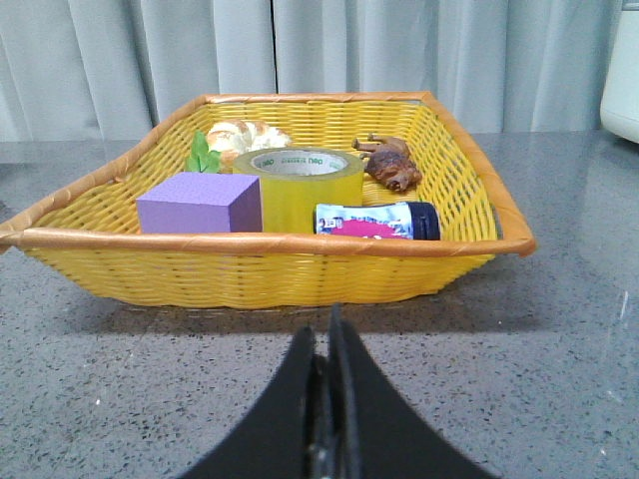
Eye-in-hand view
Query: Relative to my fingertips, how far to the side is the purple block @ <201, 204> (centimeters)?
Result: Left by 7.3 centimetres.
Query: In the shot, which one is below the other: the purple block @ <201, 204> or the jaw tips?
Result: The jaw tips.
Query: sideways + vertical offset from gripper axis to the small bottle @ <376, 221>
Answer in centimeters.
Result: Right by 3.3 centimetres, down by 3.3 centimetres.
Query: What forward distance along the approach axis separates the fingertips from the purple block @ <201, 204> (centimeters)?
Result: 18.0 centimetres.
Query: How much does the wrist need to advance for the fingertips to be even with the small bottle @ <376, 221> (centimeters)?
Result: 19.1 centimetres.
